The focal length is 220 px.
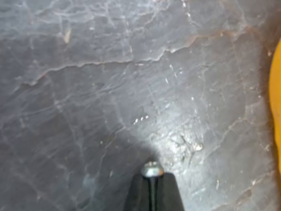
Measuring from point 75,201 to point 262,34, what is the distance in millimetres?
112

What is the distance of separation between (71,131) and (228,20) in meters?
0.084

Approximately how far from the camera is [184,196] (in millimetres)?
114

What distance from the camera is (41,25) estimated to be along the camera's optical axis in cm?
8.1

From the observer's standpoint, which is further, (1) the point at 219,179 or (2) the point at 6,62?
(1) the point at 219,179

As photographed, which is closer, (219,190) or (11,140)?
(11,140)

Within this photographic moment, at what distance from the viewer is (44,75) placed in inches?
3.36

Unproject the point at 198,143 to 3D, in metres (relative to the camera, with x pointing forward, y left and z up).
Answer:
(0.109, -0.028, -0.016)

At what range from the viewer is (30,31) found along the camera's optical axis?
80mm

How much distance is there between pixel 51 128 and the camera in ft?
0.298

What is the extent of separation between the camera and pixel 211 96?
10.6 centimetres

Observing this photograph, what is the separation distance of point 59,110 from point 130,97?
2.9 cm

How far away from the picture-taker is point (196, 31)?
0.096m

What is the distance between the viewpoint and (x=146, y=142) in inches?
4.03

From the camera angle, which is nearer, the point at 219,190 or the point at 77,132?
the point at 77,132

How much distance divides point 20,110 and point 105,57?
3.6cm

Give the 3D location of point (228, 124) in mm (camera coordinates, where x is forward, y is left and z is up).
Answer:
(111, -44, -8)

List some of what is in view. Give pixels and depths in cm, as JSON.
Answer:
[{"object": "screw", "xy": [152, 170], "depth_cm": 10.1}]
